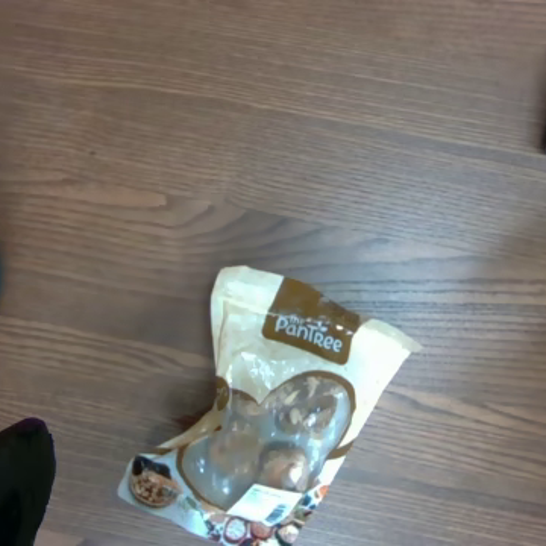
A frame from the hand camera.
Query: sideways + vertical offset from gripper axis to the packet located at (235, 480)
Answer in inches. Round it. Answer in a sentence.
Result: In the gripper's frame, pointing the fingers straight at the packet located at (235, 480) calls for a shift of 2in left and 8in down.
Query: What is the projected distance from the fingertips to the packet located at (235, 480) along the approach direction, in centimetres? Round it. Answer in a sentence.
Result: To be level with the packet located at (235, 480), the gripper must still advance 17cm.
